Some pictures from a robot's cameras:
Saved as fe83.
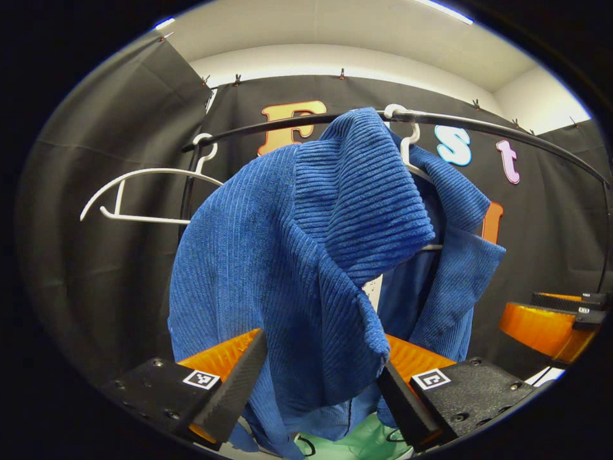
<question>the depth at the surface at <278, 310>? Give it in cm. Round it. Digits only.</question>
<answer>14</answer>
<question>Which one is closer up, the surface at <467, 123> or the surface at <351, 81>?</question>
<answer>surface at <467, 123></answer>
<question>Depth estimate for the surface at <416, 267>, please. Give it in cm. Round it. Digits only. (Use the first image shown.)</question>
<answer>24</answer>
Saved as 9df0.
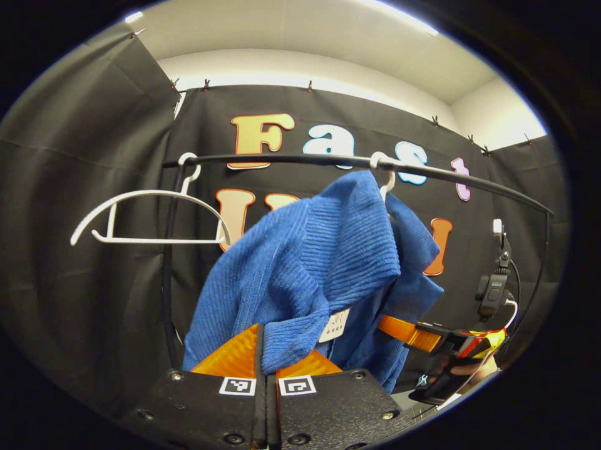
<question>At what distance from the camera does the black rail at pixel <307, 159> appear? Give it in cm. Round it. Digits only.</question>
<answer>29</answer>
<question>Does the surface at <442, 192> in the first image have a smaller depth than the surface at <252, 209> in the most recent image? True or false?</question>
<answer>True</answer>
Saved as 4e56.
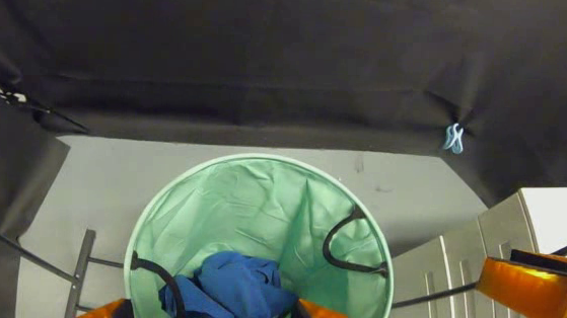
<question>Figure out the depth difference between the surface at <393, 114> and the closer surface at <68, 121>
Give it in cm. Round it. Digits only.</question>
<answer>26</answer>
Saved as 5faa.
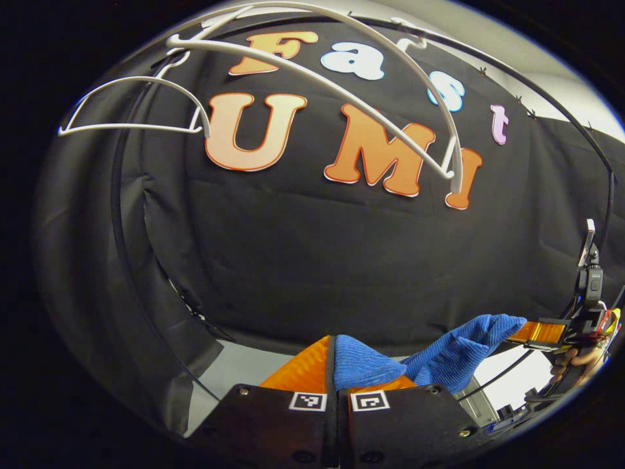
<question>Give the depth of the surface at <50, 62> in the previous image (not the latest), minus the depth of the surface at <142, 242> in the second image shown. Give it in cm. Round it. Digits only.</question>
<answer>35</answer>
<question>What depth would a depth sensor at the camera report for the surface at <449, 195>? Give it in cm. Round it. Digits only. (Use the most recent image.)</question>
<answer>68</answer>
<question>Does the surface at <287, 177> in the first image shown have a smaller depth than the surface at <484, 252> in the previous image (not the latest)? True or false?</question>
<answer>True</answer>
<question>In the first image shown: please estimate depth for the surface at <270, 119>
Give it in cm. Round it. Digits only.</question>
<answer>76</answer>
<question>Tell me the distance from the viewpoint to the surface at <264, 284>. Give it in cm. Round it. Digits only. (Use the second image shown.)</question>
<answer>16</answer>
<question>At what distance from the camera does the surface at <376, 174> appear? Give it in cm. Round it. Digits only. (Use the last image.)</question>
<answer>64</answer>
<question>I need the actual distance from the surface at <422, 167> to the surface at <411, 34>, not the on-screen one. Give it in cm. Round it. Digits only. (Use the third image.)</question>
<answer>63</answer>
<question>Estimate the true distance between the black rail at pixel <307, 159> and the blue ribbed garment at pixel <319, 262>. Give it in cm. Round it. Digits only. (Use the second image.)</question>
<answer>19</answer>
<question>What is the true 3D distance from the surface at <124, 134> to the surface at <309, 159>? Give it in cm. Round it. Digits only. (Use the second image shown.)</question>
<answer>72</answer>
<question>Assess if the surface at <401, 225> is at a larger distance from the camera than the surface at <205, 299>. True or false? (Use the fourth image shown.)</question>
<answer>False</answer>
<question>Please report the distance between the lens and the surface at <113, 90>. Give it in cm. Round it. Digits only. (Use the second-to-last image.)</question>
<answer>73</answer>
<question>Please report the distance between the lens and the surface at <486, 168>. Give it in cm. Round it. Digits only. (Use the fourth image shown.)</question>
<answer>63</answer>
